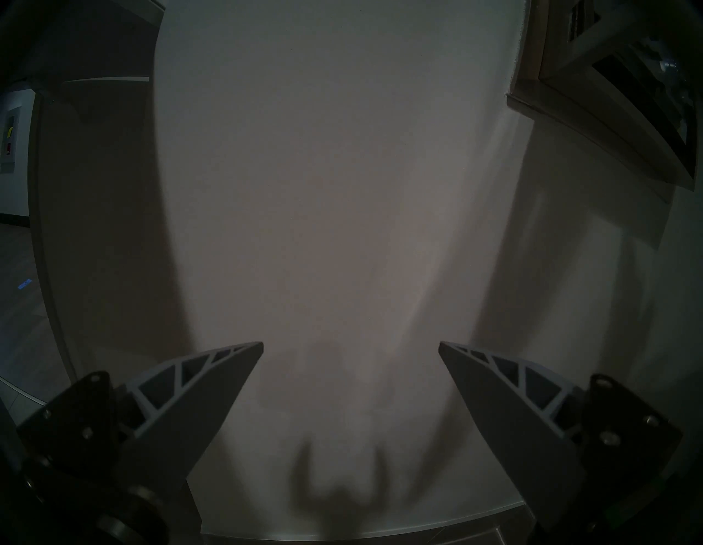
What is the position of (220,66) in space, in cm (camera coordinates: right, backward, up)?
(-9.4, -16.7, 15.1)

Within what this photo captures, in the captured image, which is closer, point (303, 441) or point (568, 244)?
point (568, 244)

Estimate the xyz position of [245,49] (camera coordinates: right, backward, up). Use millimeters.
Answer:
(-76, -165, 161)

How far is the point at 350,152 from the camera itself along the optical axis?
205mm

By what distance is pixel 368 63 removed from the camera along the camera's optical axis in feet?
0.591

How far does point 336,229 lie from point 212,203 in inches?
4.10

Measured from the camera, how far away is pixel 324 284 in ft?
0.819

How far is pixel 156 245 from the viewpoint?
213 millimetres

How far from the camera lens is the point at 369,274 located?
251 mm

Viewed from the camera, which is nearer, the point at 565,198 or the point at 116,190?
the point at 565,198

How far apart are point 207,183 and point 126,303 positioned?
263 millimetres

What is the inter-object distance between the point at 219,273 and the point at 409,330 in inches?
7.84

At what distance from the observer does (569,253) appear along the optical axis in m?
0.274

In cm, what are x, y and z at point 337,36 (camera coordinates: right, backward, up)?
(-0.9, -16.9, 17.2)

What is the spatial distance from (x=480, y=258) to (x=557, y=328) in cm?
17.4

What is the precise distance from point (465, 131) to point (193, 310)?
291mm

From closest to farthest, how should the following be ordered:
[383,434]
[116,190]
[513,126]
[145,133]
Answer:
[145,133] → [513,126] → [116,190] → [383,434]

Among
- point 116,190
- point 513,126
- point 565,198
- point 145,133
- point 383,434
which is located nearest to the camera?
point 145,133

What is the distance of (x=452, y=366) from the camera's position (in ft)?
0.334

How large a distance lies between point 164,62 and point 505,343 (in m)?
0.436

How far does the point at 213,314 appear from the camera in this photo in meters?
0.247

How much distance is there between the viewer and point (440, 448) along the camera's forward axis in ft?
1.282

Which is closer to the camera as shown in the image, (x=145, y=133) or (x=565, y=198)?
(x=145, y=133)
